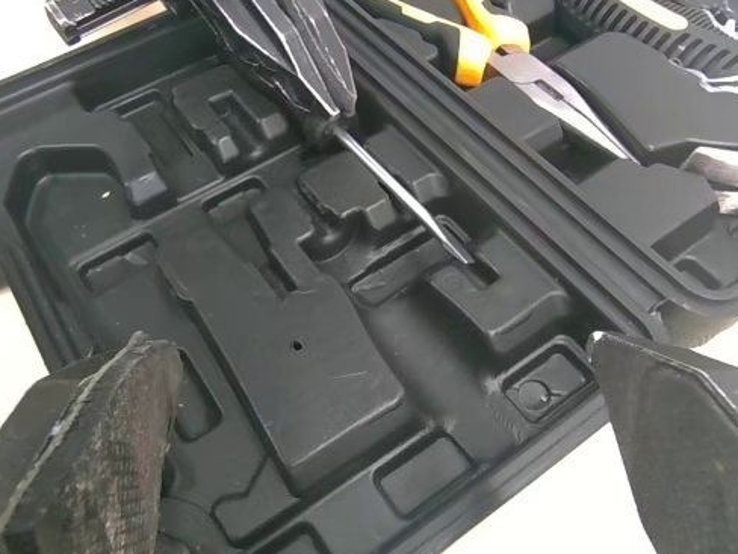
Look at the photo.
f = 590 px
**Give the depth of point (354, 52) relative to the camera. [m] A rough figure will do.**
0.23 meters

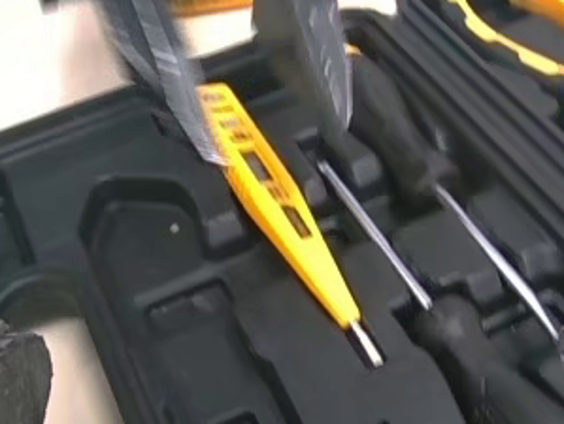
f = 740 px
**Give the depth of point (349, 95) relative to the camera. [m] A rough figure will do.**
0.20 meters

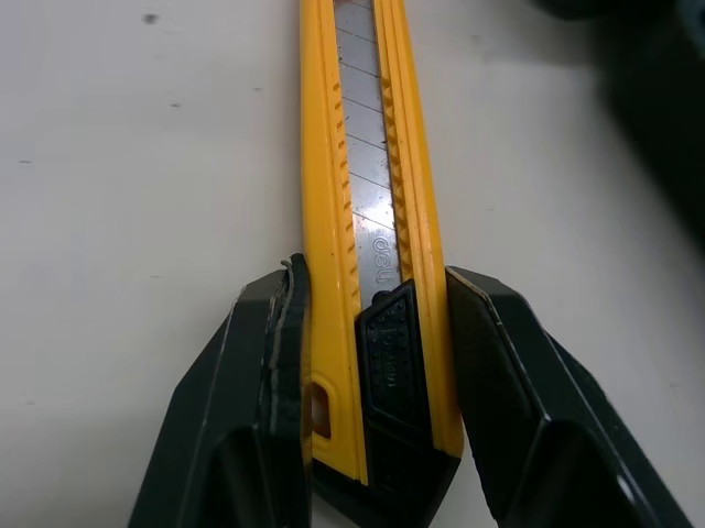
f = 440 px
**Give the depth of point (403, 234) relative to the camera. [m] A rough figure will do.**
0.10 meters

